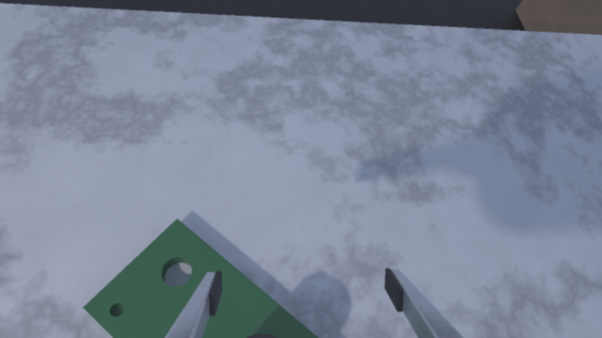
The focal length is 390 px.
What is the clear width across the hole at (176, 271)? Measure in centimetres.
Approx. 2cm.
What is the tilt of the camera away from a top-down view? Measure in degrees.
Approx. 30°.
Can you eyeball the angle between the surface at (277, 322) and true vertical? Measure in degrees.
Approx. 90°.
